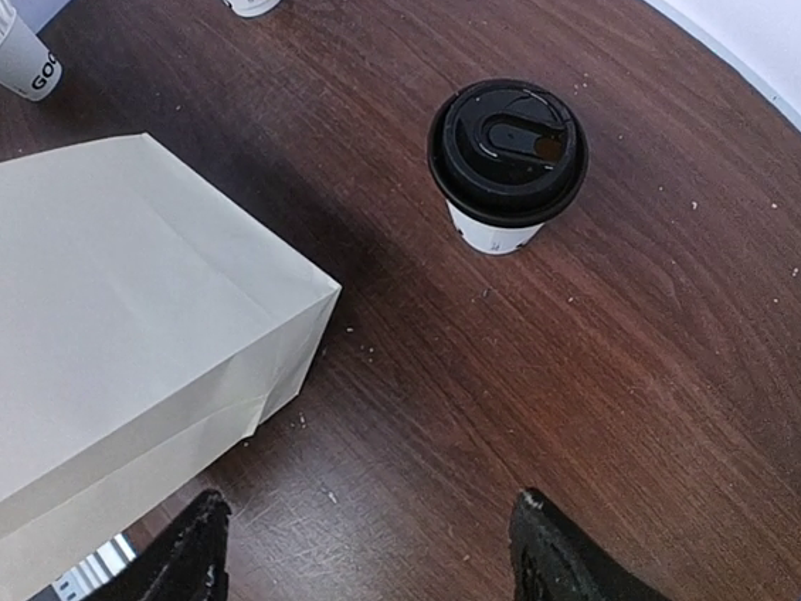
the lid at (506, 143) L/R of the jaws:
right
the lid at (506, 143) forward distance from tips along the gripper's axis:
17.9 cm
